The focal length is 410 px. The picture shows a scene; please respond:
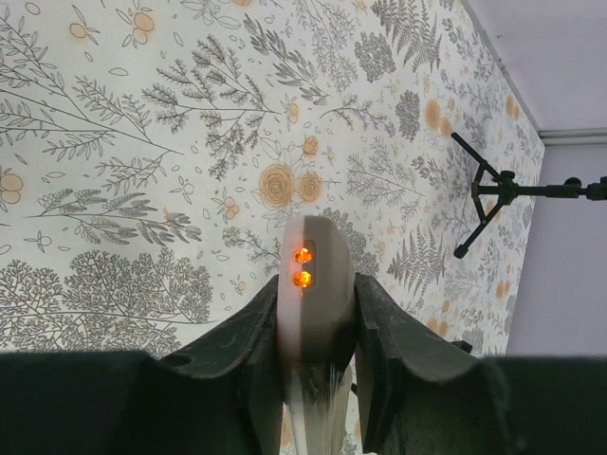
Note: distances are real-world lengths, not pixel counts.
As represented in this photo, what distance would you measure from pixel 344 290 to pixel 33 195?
0.214 metres

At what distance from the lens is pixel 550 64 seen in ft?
2.265

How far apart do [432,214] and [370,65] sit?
22.8 cm

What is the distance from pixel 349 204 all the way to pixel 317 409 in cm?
33.8

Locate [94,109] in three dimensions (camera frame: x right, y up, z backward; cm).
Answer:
(-12.9, 7.3, -26.1)

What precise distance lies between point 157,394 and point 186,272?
28.4 cm

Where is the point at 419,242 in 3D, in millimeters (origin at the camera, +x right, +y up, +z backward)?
(159, -20, -549)

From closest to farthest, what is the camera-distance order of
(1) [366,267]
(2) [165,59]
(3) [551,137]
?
(2) [165,59] < (1) [366,267] < (3) [551,137]

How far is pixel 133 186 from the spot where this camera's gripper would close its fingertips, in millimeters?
187

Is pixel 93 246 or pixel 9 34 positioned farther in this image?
pixel 93 246

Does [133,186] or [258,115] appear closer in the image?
[133,186]

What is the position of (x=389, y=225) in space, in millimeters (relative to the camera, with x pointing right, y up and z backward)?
(105, 3, -494)

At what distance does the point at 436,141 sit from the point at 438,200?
0.273 ft

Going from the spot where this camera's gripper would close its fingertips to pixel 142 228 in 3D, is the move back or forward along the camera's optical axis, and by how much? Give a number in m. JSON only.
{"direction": "forward", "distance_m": 0.139}

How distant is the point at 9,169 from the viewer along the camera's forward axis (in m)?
0.235

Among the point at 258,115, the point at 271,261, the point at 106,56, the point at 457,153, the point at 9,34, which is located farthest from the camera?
the point at 457,153

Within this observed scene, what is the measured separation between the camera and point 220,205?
329 millimetres

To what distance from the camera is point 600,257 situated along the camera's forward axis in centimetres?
79.4

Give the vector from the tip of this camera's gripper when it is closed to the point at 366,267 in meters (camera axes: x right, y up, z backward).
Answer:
(0.065, -0.026, -0.320)

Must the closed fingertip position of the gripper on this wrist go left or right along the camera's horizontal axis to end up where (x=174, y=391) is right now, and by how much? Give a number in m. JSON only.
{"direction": "left", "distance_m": 0.023}

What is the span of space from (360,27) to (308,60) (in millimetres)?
91

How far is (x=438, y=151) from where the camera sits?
562mm

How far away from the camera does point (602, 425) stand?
0.095ft

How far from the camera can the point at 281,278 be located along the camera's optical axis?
113 mm

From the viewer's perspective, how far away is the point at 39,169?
24.5cm

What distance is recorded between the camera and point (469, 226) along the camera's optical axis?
0.655m

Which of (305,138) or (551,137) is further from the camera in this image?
(551,137)
